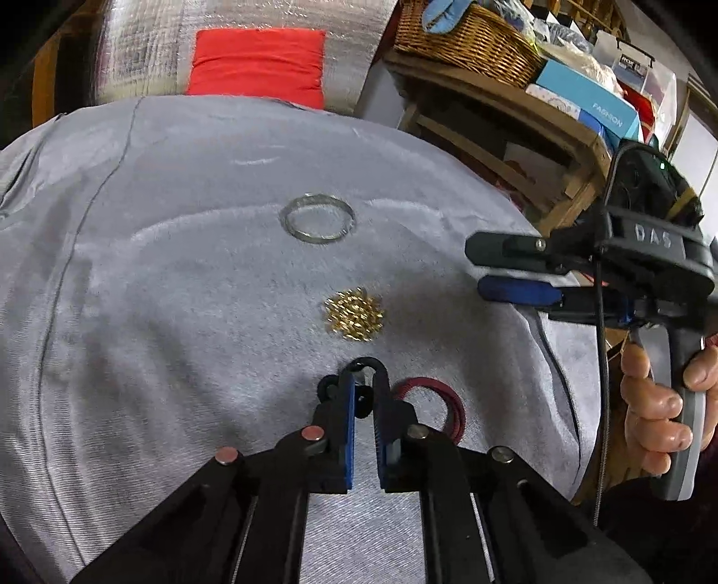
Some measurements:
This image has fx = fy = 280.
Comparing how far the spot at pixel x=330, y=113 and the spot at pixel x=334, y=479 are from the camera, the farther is the spot at pixel x=330, y=113.
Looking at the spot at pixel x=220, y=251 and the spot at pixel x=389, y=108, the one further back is the spot at pixel x=389, y=108.
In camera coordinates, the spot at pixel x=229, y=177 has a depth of 25 cm.
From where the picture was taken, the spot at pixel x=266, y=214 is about 22 cm away.
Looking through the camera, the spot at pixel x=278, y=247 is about 20 cm away.
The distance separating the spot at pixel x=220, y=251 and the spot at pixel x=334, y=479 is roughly 18 cm.
